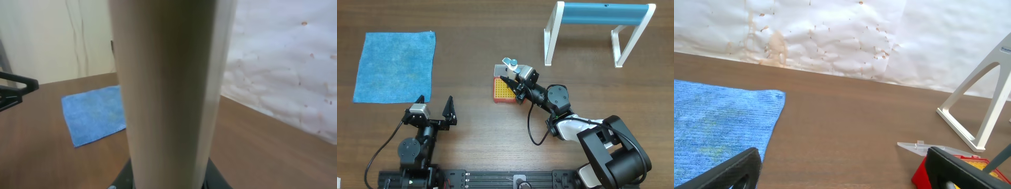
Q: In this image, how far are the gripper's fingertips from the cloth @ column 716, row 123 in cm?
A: around 32.0 cm
